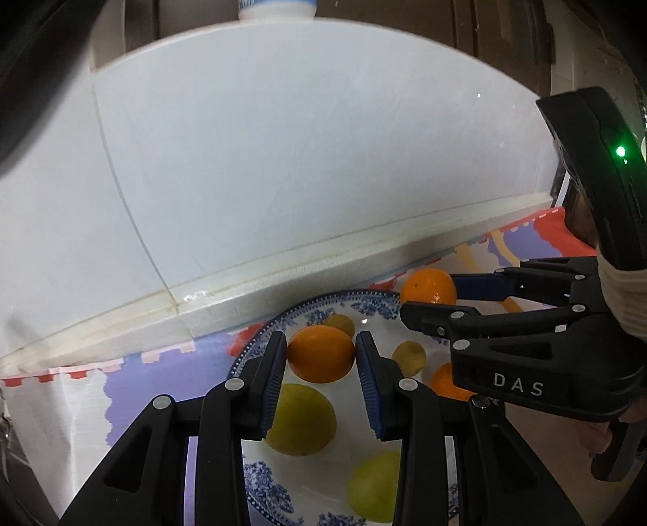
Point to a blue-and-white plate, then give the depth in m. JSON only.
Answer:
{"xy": [299, 311], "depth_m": 0.224}

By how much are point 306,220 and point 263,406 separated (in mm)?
155

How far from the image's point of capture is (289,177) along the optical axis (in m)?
0.170

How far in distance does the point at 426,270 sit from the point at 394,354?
0.228ft

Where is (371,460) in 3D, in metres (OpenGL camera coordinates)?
(0.029, -0.105, -0.110)

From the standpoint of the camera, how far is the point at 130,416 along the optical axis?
0.148 meters

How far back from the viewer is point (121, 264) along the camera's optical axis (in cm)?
15.1

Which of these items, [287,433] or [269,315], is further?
[269,315]

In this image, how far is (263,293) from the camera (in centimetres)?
21.1

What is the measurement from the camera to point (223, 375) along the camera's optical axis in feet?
0.605

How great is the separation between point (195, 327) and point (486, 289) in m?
0.235

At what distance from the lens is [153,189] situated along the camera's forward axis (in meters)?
0.132

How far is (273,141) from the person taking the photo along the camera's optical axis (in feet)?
0.485

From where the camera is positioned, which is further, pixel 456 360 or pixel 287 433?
pixel 287 433

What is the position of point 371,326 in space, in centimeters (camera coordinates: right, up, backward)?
(4.5, -4.6, -21.4)

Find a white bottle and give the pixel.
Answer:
(277,8)

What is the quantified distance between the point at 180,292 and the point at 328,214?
14.5 cm

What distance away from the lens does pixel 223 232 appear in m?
0.177
